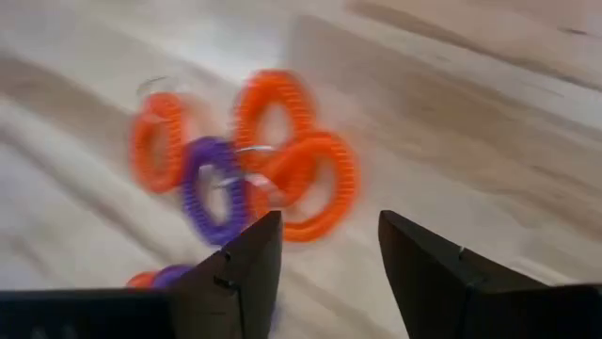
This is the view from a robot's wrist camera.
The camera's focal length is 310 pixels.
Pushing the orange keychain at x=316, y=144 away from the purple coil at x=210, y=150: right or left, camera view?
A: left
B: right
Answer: B
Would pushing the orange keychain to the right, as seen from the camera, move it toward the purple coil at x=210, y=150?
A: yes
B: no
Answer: B
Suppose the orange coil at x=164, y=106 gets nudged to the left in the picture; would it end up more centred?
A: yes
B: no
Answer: B
